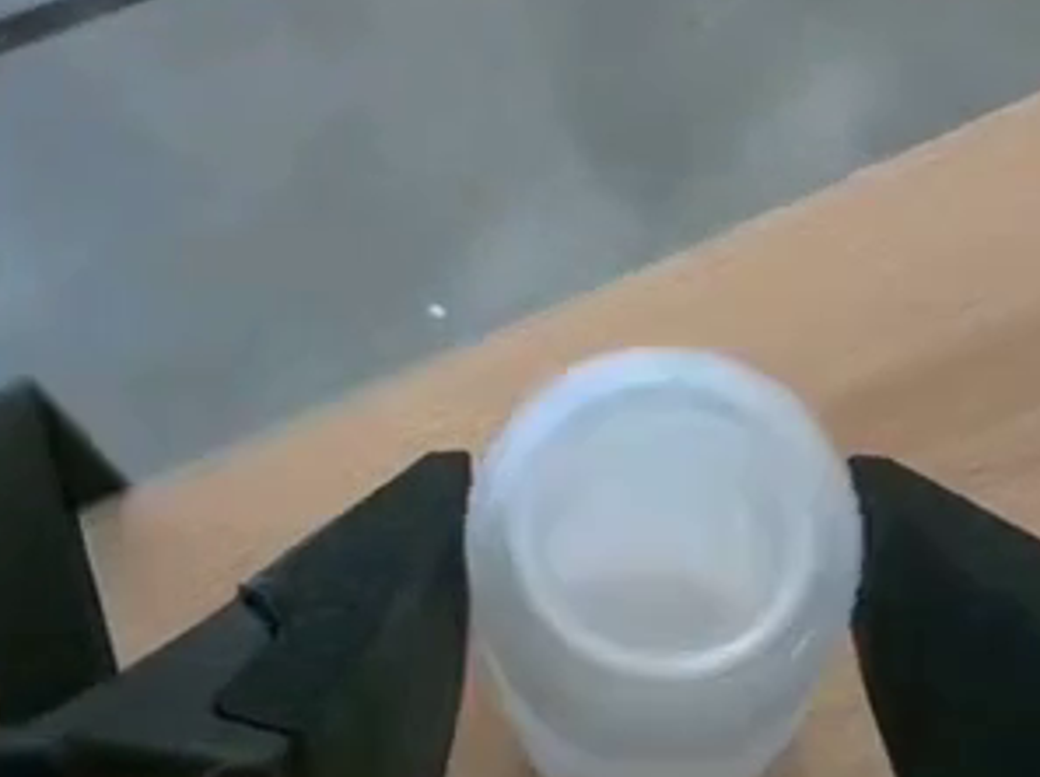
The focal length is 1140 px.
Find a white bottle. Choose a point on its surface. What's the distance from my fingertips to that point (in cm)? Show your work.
Where the fingertips would meet: at (679, 513), depth ≈ 11.0 cm
White bottle: at (663, 526), depth ≈ 9.1 cm
Forward = object depth - fingertip depth = 9.1 - 11.0 = -1.9 cm
Right of the fingertips ≈ -0.3 cm
Down from the fingertips ≈ -0.2 cm
Distance = sqrt(forward^2 + right^2 + down^2) = sqrt((-1.9)^2 + (-0.3)^2 + (-0.2)^2) = 1.9 cm
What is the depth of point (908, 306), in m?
0.170
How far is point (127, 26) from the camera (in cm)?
159.3
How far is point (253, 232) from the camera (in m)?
1.399
